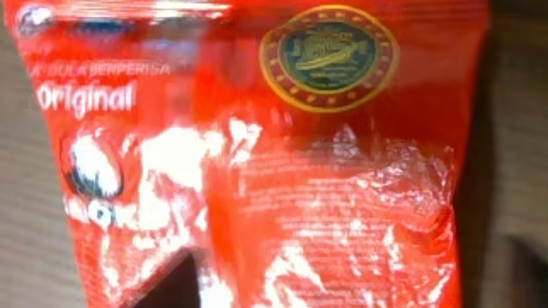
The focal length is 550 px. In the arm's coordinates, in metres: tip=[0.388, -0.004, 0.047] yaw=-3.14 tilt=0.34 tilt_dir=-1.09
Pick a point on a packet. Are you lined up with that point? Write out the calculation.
Packet: at (251, 39)
Going straight down, the gripper lands at: (361, 231)
Gap right in the image: about -0.025 m
Gap up in the image: about 0.041 m
Image right, in the arm's axes = (cos(yaw), sin(yaw)) = (cos(-3.14), sin(-3.14)) = (-1.000, -0.002)
Image up, in the arm's axes = (-sin(yaw), cos(yaw)) = (0.002, -1.000)
Move = gap right * image right + gap up * image up = -0.025 * (-1.000, -0.002) + 0.041 * (0.002, -1.000) = (0.025, -0.041) m
New position = tip + move = (0.388, -0.004) + (0.025, -0.041) = (0.413, -0.045) m
Distance to move = sqrt(0.025^2 + (-0.041)^2) = 0.048 m
Lined up (within 0.02 m)? 0.048 >= 0.02, so no
